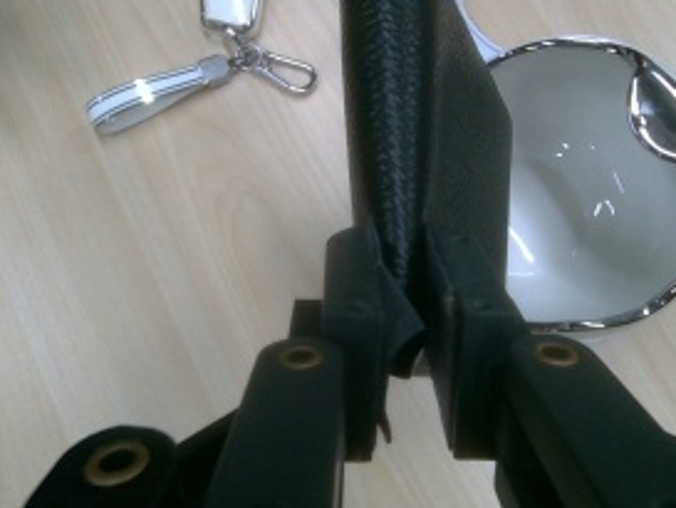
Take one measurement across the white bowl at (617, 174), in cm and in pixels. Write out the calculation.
Actual size ≈ 11.3 cm
Edges: (602, 41), (624, 323)
Apparent size = sqrt((624 - 602)^2 + (323 - 41)^2) = 283 px
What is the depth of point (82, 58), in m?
0.345
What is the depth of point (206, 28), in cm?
34.6
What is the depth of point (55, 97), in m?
0.339
